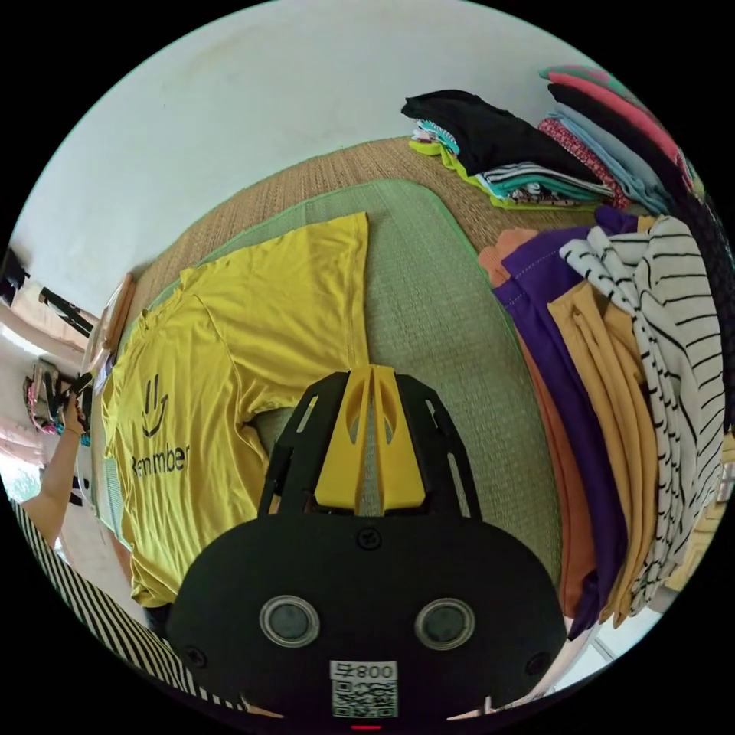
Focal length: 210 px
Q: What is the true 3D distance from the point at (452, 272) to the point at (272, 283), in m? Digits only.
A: 0.264
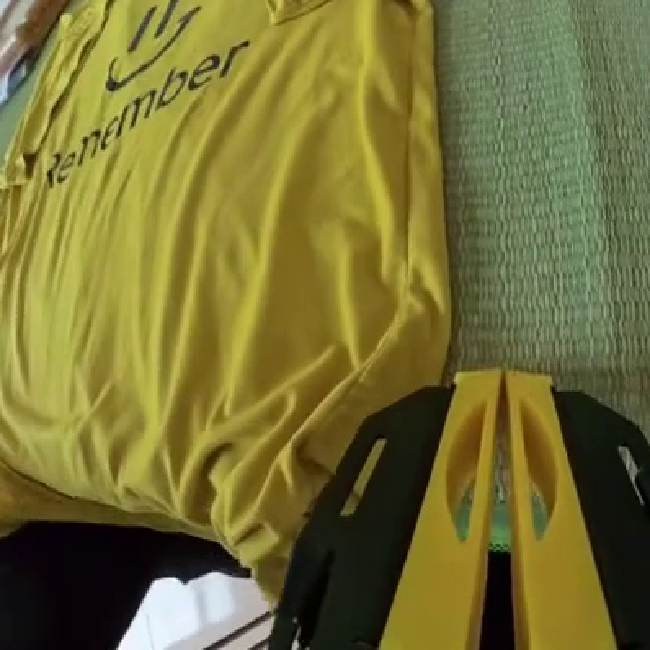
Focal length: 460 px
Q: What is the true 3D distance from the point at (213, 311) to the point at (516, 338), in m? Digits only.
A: 0.176
